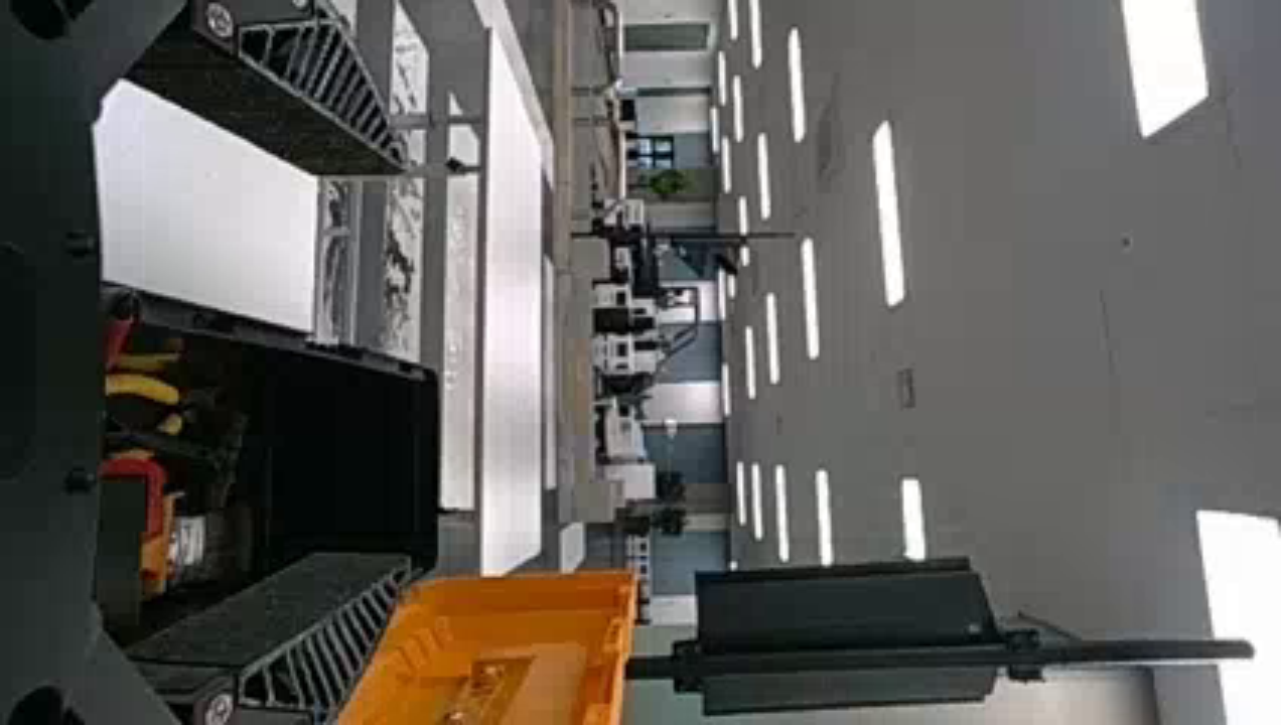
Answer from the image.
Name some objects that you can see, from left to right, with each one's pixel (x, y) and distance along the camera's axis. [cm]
- red-handled tool: [125, 309]; 24.6 cm
- yellow-handled tool: [158, 391]; 43.1 cm
- orange plastic bin: [506, 650]; 44.6 cm
- green plant: [669, 182]; 957.7 cm

